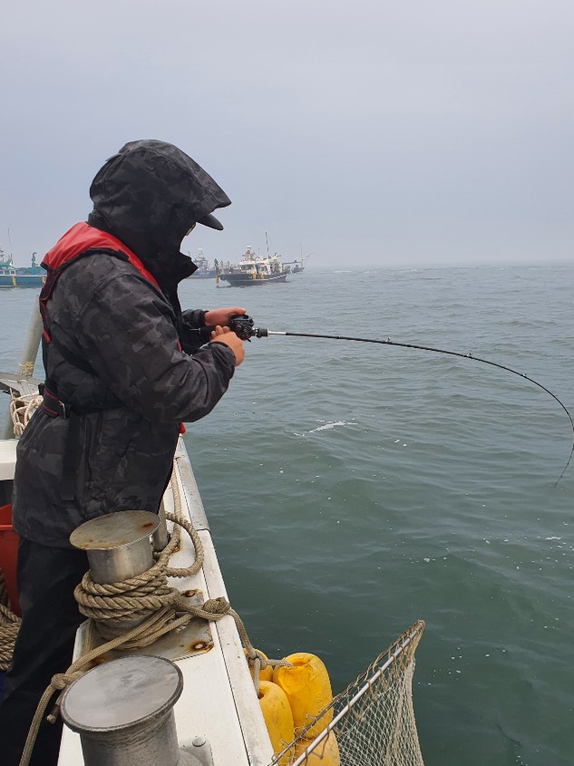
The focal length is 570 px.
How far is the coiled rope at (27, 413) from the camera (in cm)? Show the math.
Edge pixels: (40, 395), (14, 437)
Physical size ≈ 34.1 cm
Apparent size = sqrt((40 - 14)^2 + (437 - 395)^2) = 49 px
Distance = focal length * physical size / apparent size = 570 * 34.1 / 49 = 396.7 cm
